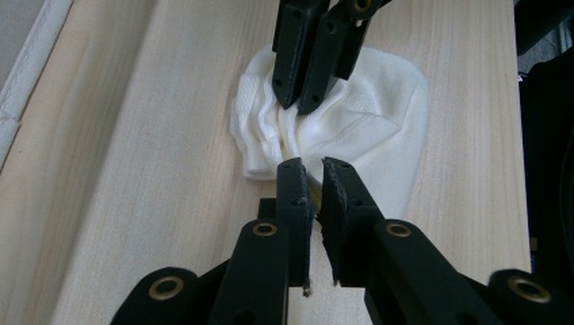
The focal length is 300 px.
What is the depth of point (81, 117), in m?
0.132
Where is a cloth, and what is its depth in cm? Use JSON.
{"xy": [363, 129], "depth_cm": 10.4}
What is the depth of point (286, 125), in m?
0.106
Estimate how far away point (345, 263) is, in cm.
7.4
